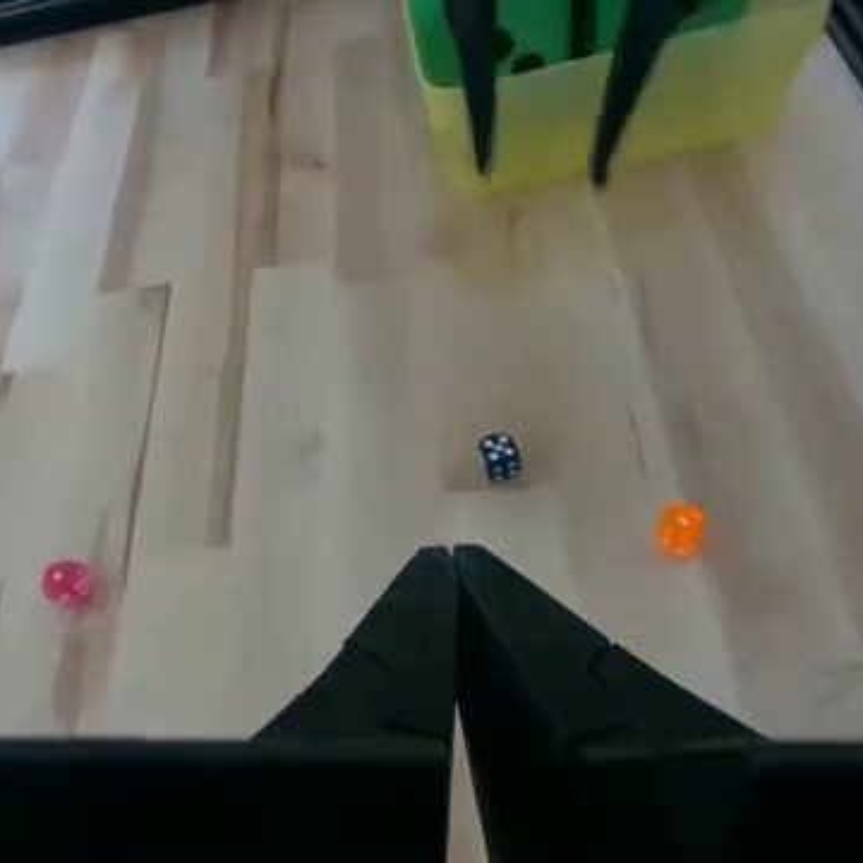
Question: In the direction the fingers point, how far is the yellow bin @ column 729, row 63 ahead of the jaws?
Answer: 291 millimeters.

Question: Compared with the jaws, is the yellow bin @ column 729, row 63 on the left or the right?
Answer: Right.

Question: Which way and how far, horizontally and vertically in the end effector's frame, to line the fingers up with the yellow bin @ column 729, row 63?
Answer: Right by 146 millimeters, then up by 96 millimeters.

